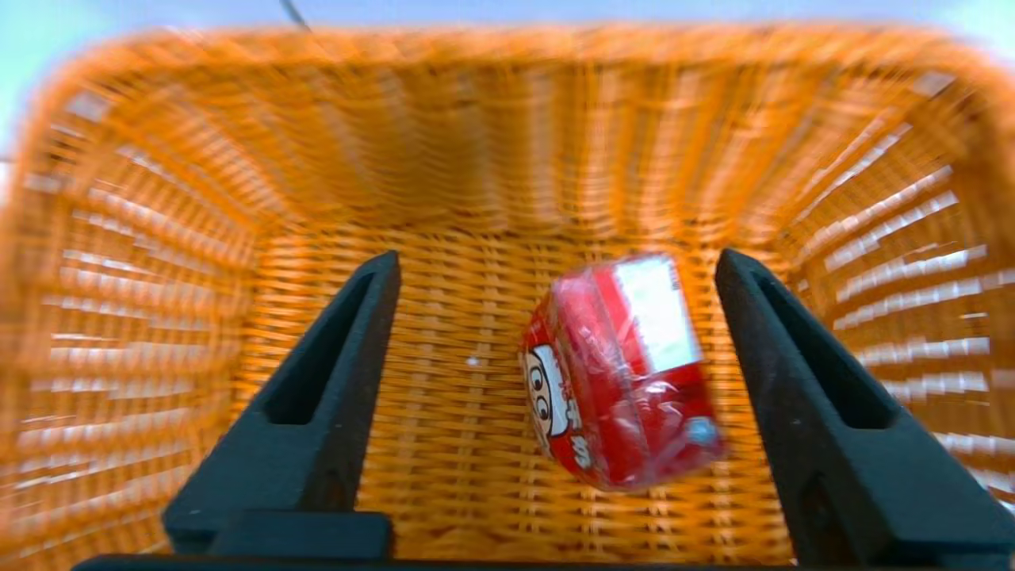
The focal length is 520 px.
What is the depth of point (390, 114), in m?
0.179
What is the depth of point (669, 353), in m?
0.119
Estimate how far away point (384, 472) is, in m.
0.205
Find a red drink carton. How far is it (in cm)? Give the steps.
Pixel: (626, 372)
Edge pixels: (588, 265), (643, 489)
Size in pixels = √((643 - 588)² + (489 - 265)²) = 231 px
True size ≈ 5.3 cm
Distance = focal length × true size / size in pixels = 520 × 5.3 / 231 = 11.9 cm
